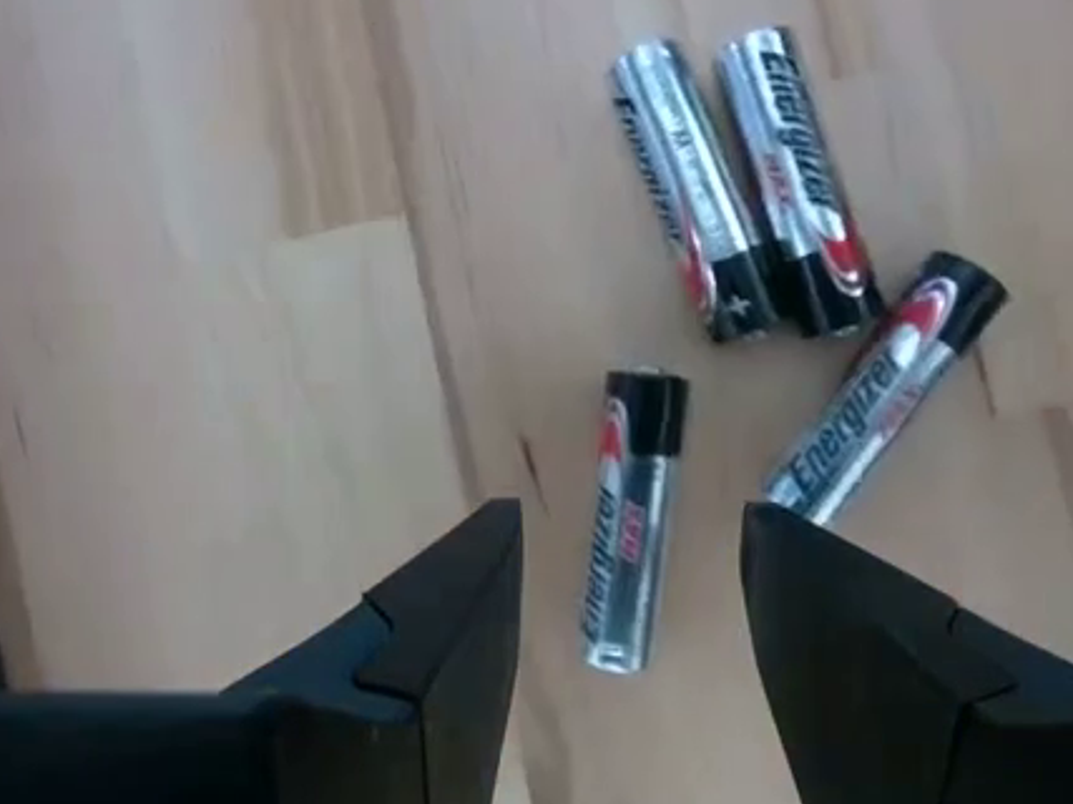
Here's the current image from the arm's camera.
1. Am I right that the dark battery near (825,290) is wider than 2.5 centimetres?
no
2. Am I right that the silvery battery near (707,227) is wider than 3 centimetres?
no
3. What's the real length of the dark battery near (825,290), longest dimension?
It comes to about 5.0 centimetres.
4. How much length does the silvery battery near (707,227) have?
That's around 5.1 centimetres.
